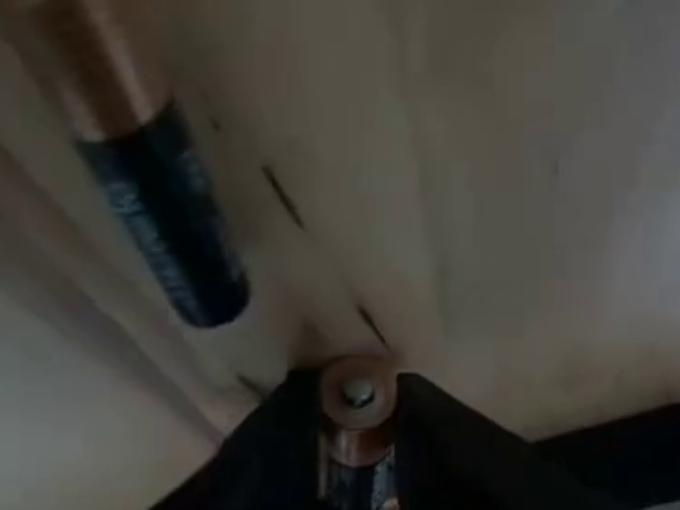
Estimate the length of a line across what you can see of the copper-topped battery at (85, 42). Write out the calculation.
Real size: about 1.2 cm
Edges: (22, 55), (153, 30)
Size in pixels = sqrt((153 - 22)^2 + (55 - 30)^2) = 133 px
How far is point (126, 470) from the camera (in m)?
0.114
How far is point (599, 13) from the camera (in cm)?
5.7
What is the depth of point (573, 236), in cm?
8.2
